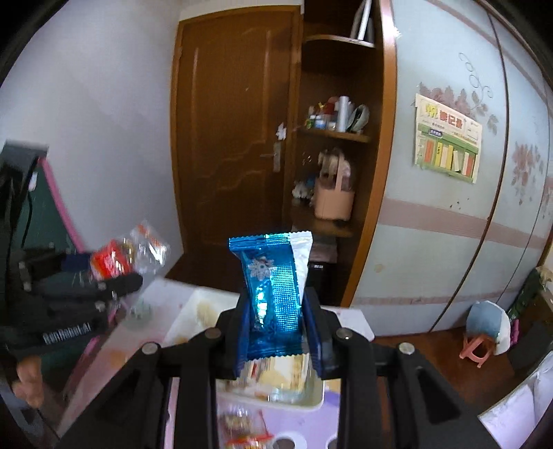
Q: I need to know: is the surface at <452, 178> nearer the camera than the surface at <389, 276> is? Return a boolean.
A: true
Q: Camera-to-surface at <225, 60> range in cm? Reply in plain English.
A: Maybe 102.0 centimeters.
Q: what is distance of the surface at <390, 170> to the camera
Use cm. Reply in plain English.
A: Roughly 69.4 centimeters from the viewpoint.
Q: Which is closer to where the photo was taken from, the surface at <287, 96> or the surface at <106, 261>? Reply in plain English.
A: The surface at <106, 261> is nearer.
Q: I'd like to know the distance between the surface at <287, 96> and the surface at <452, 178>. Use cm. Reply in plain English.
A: It's about 105.0 centimeters.
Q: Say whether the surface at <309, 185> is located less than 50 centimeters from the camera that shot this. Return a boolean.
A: false
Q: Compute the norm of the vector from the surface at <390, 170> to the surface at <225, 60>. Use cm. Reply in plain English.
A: roughly 126.1 centimeters
